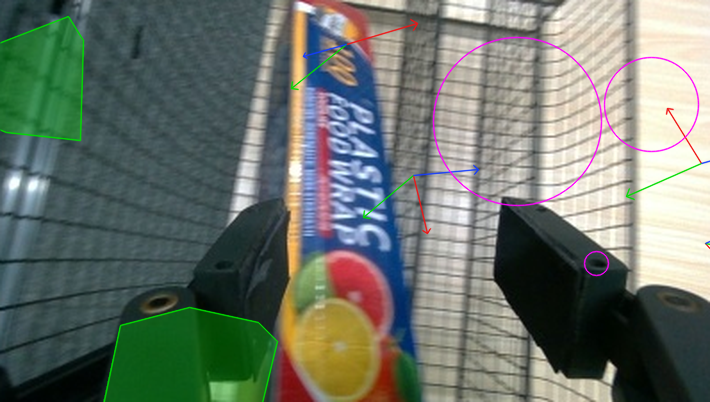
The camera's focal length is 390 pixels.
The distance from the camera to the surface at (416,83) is 347 millimeters.
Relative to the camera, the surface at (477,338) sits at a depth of 315 millimeters.
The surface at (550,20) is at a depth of 363 millimeters.
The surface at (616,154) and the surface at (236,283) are 385 millimeters apart.
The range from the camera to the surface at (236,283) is 68 millimeters.
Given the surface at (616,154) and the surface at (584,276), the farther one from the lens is the surface at (616,154).
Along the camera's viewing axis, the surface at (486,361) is 312 millimeters out.
